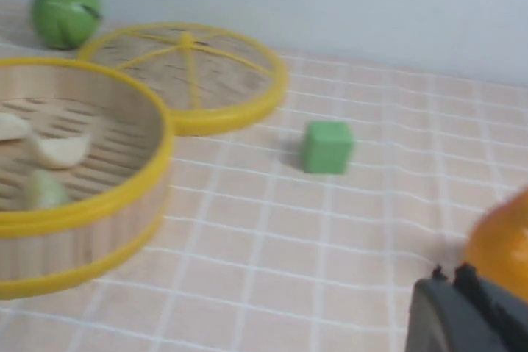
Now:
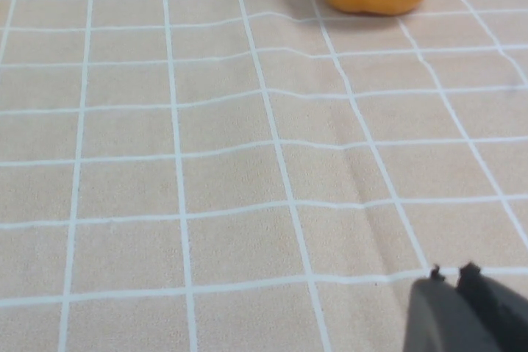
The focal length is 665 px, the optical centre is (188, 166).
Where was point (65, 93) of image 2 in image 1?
[223, 333]
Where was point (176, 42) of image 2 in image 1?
[324, 301]
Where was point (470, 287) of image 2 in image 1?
on the gripper
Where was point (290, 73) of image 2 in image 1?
out of view
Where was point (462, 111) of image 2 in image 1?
out of view
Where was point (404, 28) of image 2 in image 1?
out of view
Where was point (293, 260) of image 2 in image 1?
out of view
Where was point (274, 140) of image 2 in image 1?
out of view
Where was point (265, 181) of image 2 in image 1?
out of view
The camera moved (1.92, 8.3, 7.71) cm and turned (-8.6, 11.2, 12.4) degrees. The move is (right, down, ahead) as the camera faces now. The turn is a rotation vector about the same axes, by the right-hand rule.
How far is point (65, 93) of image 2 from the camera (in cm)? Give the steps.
Same point in image 1: (223, 333)
Lens distortion: small
Without the rotation = (223, 333) rotated by (8.6, -11.2, -12.4) degrees = (118, 234)
Disparity in y = 234 - 93 = 141 px
Pixels from centre = 234 - 166 = 68 px
Depth = (focal length * move down - pixels from centre * move ahead) / disparity = (665 * 8.3 - 68 * 7.71) / 141 = (5519.5 - 524.28) / 141 = 4995.22 / 141 = 35.4 cm
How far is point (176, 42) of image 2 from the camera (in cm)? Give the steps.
Same point in image 1: (324, 301)
Lens distortion: small
Without the rotation = (324, 301) rotated by (8.6, -11.2, -12.4) degrees = (206, 181)
Disparity in y = 181 - 42 = 139 px
Pixels from centre = 181 - 166 = 15 px
Depth = (focal length * move down - pixels from centre * move ahead) / disparity = (665 * 8.3 - 15 * 7.71) / 139 = (5519.5 - 115.65) / 139 = 5403.85 / 139 = 38.9 cm
